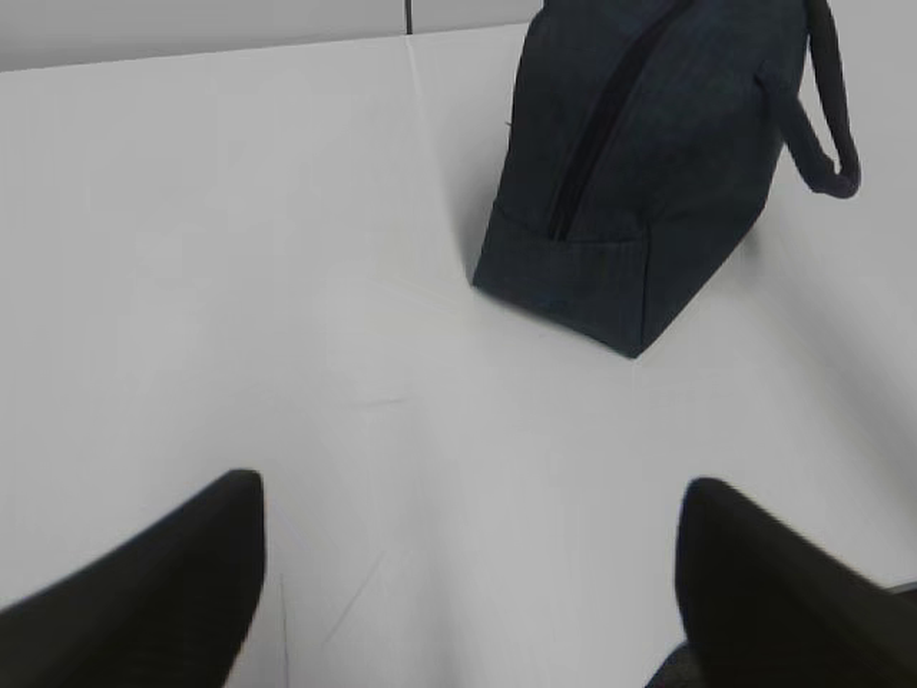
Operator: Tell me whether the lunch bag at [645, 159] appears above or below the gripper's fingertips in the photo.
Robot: above
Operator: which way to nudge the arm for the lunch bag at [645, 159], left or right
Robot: right
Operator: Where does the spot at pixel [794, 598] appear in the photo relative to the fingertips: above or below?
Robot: below
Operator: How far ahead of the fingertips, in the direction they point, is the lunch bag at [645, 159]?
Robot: 255 millimetres
